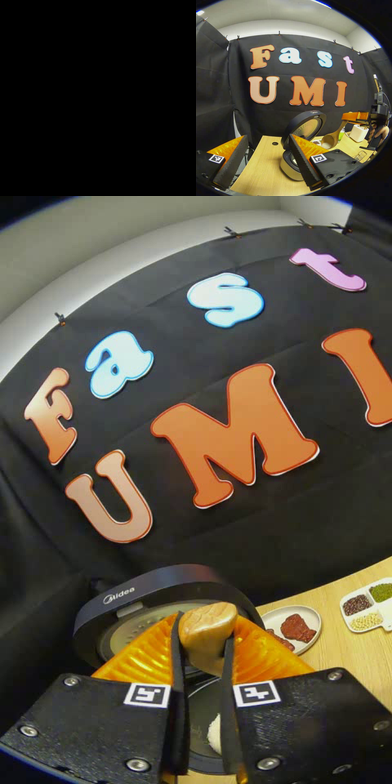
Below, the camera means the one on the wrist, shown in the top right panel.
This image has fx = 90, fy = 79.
| viewer distance to the wooden spoon near (331, 137) | 29.9cm |
| excess range of the surface at (338, 102) relative to the surface at (241, 147) | 81.9cm |
| closer: the surface at (238, 68) or the surface at (262, 131) | the surface at (238, 68) |
| the surface at (218, 42) depth | 45.3cm |
| farther object (the surface at (270, 163) | the surface at (261, 128)) | the surface at (261, 128) |
